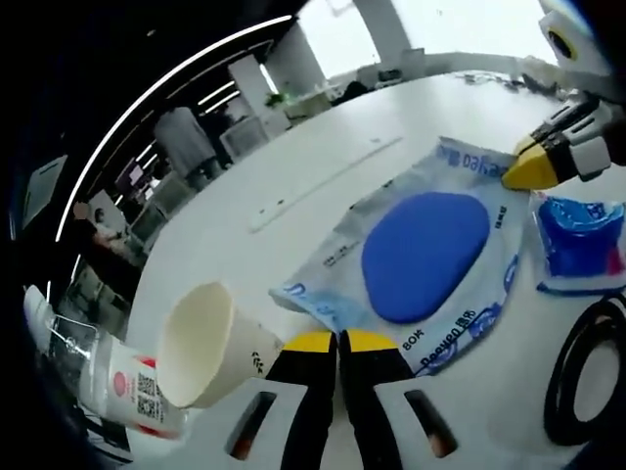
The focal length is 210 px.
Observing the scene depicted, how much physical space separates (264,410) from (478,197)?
187mm

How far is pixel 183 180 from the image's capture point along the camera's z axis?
1587mm

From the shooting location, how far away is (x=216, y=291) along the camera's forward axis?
0.092 metres

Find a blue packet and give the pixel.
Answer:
(581, 240)

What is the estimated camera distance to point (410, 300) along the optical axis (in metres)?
0.117

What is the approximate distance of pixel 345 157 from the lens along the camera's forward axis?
1.094ft

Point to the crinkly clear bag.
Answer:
(504,245)

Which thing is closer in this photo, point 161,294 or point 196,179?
point 161,294

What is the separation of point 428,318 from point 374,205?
9.6cm

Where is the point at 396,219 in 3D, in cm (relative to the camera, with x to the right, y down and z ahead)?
(4.7, -1.6, 15.0)

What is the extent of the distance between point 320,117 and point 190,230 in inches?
23.67

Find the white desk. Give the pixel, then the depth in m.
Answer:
(293,157), 0.445 m

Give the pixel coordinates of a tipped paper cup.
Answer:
(210, 348)

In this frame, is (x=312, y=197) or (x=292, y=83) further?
(x=292, y=83)

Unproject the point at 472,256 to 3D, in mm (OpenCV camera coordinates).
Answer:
(91, 9, 114)

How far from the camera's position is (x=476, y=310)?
0.097m

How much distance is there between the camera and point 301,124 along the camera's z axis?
730 mm

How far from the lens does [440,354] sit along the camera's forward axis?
93 millimetres

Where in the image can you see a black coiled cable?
(587, 367)

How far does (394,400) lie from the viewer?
1.91 inches

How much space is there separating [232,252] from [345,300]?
203mm

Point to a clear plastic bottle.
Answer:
[108, 387]
